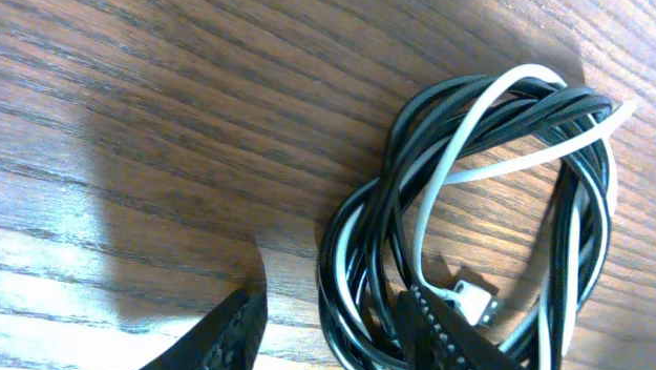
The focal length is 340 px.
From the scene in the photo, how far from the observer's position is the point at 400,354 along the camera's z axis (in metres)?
0.107

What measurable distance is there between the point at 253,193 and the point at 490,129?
73mm

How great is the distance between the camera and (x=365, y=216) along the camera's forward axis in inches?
3.84

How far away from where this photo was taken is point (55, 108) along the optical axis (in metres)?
0.072

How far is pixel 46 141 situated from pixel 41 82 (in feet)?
0.039

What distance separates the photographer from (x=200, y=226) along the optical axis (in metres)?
0.088

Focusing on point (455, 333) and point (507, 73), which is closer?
point (455, 333)

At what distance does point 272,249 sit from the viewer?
96 mm

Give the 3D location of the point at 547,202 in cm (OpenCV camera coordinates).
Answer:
(8.6, 0.7, 13.1)

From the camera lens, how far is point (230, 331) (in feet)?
0.229

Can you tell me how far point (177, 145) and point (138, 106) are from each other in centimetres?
1.2

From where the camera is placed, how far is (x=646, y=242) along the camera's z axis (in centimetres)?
16.4

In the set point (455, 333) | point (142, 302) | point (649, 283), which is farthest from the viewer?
point (649, 283)

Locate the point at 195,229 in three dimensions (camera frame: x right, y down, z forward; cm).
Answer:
(-3.4, 1.1, 8.8)

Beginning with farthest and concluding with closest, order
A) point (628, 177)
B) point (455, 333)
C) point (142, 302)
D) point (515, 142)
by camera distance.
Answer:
point (628, 177), point (515, 142), point (142, 302), point (455, 333)

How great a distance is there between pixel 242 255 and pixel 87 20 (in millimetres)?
64

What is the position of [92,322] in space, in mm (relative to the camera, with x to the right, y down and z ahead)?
(-58, 34, 84)

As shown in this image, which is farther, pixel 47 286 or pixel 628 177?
pixel 628 177

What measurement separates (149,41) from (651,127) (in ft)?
0.623

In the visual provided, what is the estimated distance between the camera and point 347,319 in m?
0.097

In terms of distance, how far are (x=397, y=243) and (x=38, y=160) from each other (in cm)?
9.0

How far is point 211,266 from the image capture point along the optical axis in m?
0.091

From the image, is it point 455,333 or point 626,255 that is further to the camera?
point 626,255
